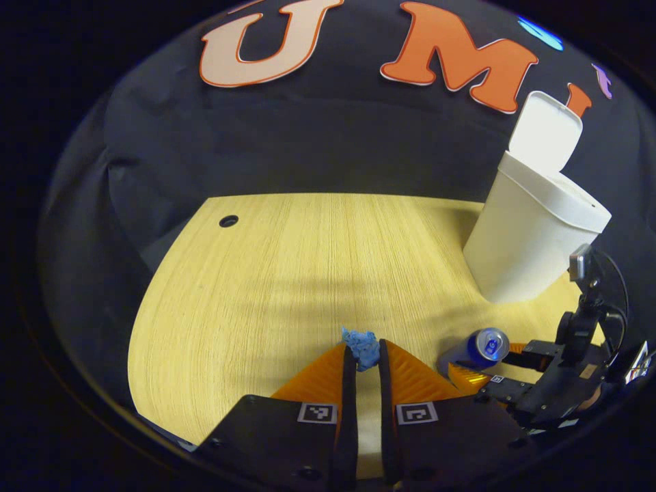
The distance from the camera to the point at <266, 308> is 297 mm.
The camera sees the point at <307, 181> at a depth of 495 mm.
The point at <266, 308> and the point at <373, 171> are 393 mm apart.
